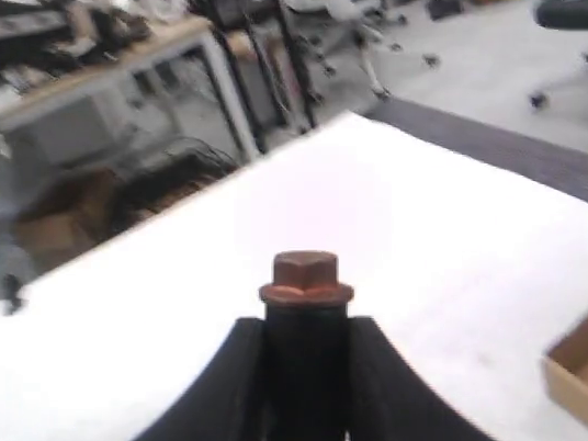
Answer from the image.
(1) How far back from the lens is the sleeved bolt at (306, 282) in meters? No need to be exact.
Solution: ~0.1 m
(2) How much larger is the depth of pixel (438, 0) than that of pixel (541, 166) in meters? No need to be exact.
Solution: ~2.6 m
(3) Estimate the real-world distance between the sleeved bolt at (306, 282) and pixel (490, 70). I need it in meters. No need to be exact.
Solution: ~2.4 m
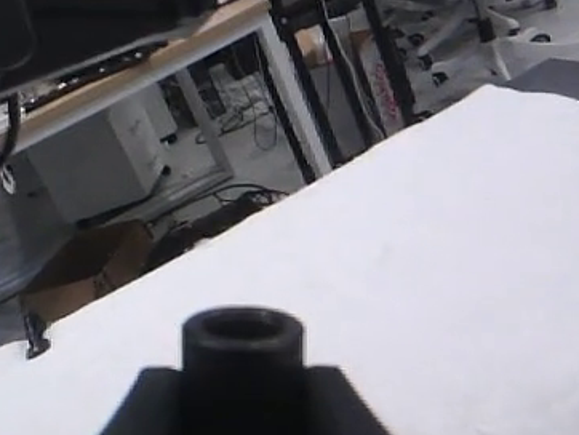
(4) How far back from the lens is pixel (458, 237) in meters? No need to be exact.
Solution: ~0.6 m
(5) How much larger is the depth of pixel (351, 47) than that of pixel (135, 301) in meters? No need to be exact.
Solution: ~1.7 m
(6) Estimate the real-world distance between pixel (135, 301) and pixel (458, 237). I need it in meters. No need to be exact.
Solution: ~0.3 m
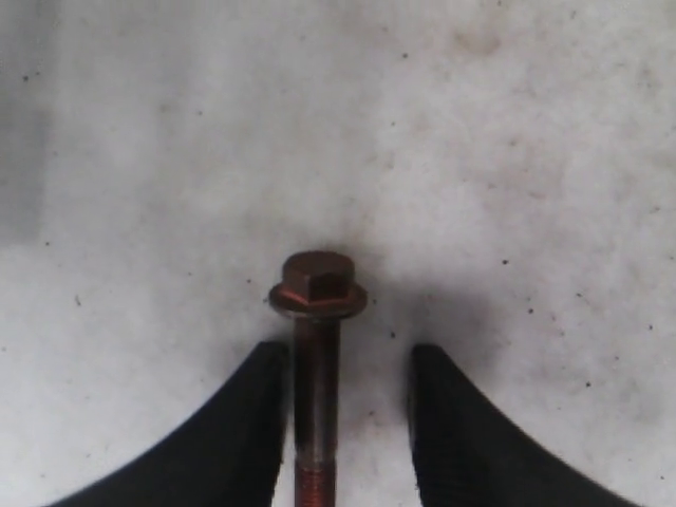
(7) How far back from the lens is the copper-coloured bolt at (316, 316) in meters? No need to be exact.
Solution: ~0.1 m
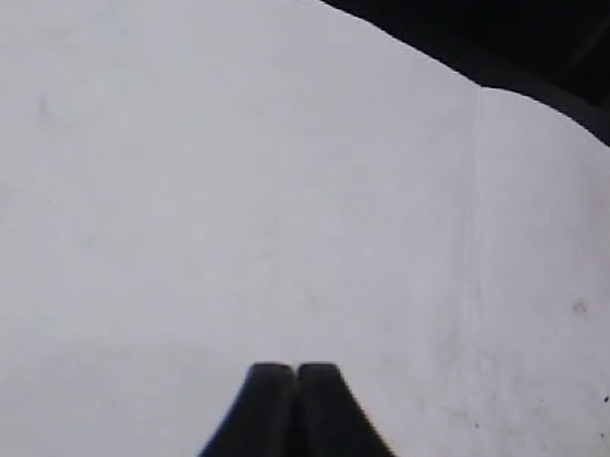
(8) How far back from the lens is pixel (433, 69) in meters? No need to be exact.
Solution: ~0.5 m
